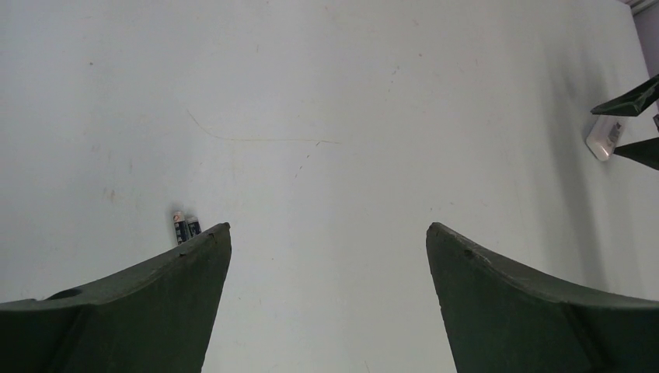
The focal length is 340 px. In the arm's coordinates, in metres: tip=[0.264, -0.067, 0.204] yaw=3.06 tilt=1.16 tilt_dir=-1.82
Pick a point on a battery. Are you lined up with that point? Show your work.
Battery: pixel (179, 217)
Going straight down, the gripper lands at: (260, 254)
Error right in the picture ~ -0.076 m
Error up in the picture ~ 0.032 m
Picture right, in the arm's axes = (cos(yaw), sin(yaw)) = (cos(3.06), sin(3.06)) = (-0.997, 0.082)
Picture up, in the arm's axes = (-sin(yaw), cos(yaw)) = (-0.082, -0.997)
Move = error right * picture right + error up * picture up = -0.076 * (-0.997, 0.082) + 0.032 * (-0.082, -0.997) = (0.073, -0.038) m
Goal = tip + move = (0.264, -0.067) + (0.073, -0.038) = (0.337, -0.105) m
Distance to move = sqrt(0.073**2 + (-0.038)**2) = 0.082 m
Lined up (within 0.02 m)? 0.082 >= 0.02, so no
